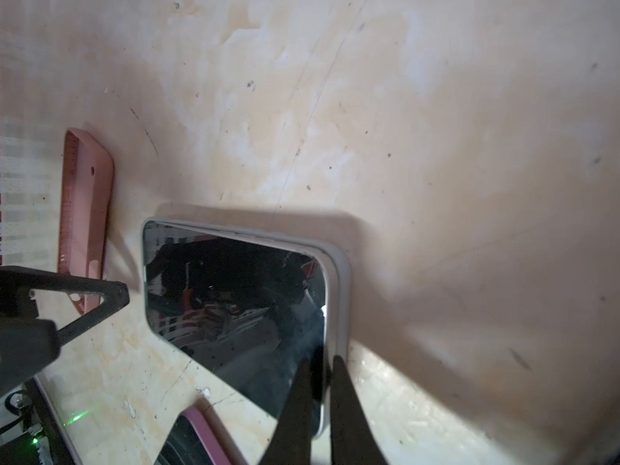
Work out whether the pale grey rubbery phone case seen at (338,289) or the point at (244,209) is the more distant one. the point at (244,209)
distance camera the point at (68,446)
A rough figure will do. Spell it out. thirteen inches
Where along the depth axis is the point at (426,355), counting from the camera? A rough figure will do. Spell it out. four inches
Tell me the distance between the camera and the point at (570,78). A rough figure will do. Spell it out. three inches
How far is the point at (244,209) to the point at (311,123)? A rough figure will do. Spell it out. two inches
